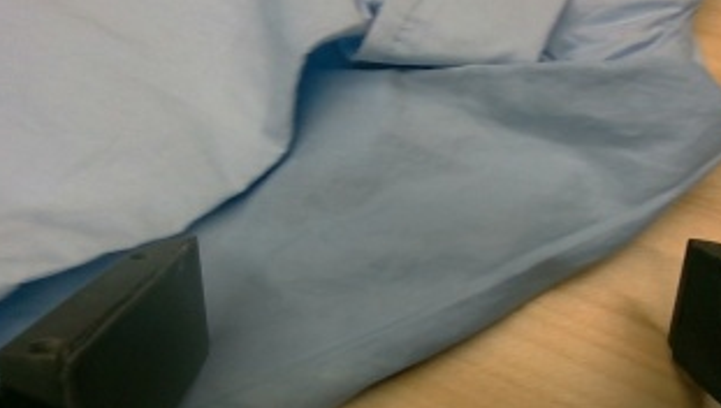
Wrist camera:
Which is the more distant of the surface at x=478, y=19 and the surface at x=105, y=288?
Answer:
the surface at x=478, y=19
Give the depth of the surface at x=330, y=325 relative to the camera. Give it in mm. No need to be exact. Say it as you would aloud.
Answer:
eighty-eight millimetres
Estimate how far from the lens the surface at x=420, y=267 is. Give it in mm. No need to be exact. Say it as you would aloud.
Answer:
ninety millimetres
